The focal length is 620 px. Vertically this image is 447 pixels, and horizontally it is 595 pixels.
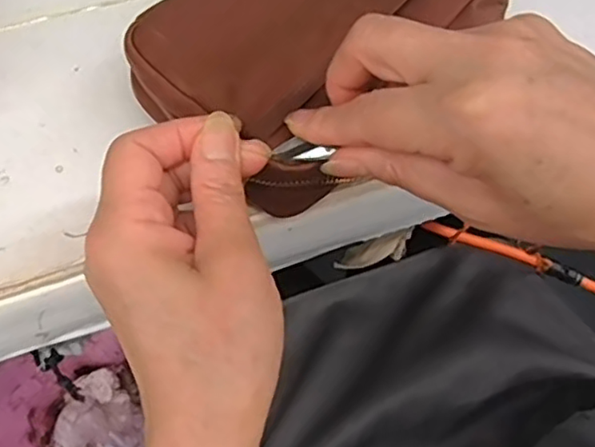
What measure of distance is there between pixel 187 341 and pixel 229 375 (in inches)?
0.68

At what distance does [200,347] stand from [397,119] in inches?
3.92

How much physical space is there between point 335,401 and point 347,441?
0.149ft

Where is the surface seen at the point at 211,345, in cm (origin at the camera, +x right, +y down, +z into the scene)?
(-2.9, 3.9, 20.5)

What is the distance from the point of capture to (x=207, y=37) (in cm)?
28.1

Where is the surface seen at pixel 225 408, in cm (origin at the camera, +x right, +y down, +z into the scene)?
(-2.4, 5.9, 20.6)

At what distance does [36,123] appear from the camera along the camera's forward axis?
1.051 ft

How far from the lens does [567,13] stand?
396 millimetres

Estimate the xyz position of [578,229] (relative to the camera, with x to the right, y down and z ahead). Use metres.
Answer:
(0.090, 0.001, 0.208)

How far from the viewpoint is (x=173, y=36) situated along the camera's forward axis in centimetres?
28.0

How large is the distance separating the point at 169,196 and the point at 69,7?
0.170 metres

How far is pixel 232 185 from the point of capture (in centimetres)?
23.5

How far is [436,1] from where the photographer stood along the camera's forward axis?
0.953 ft

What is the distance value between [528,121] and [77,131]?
0.229m

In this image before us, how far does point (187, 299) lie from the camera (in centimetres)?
20.7

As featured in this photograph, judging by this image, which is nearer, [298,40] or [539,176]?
[539,176]

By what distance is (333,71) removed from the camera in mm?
236

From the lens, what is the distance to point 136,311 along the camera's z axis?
0.208 m

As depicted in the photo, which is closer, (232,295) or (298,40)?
(232,295)

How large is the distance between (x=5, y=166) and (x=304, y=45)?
0.166m
